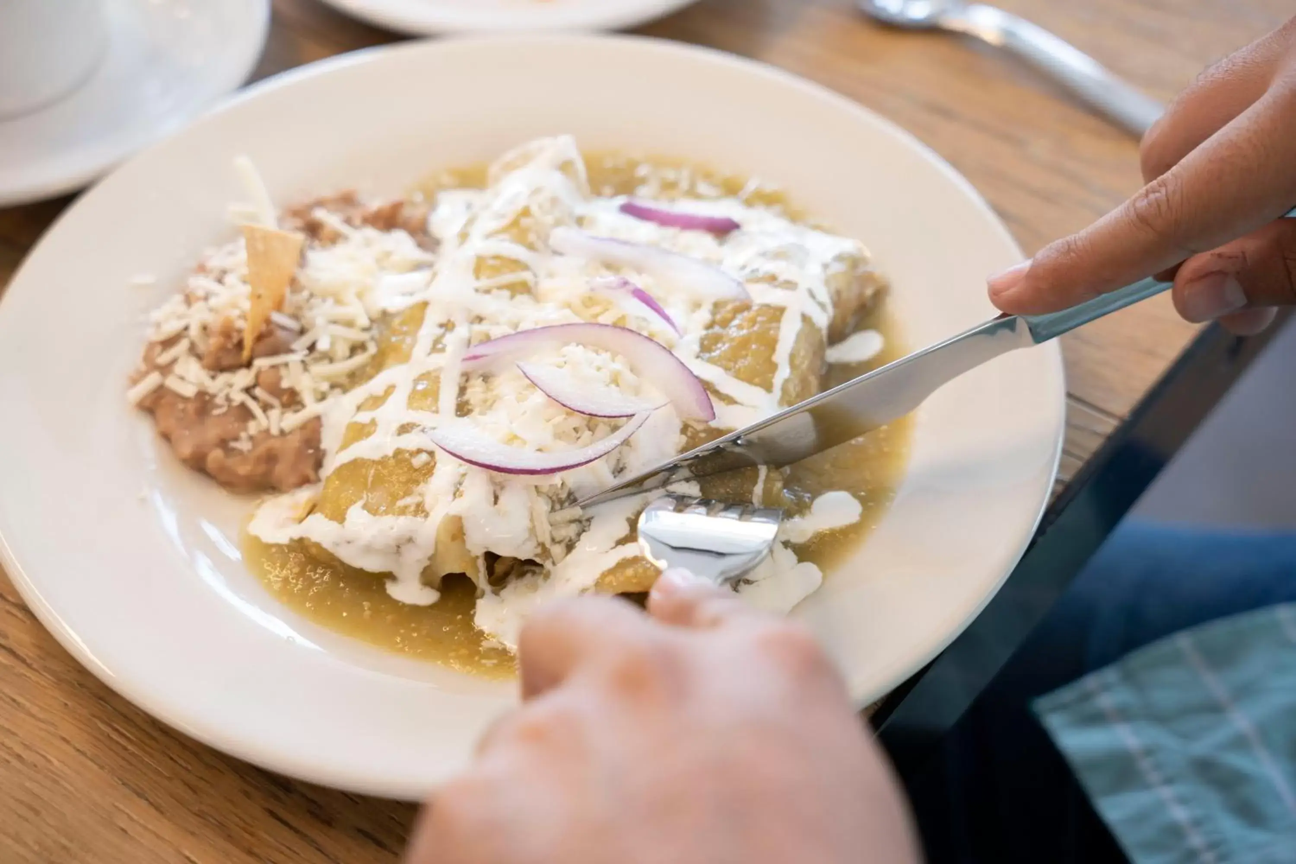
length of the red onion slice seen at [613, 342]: 6 centimetres
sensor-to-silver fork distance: 31 centimetres
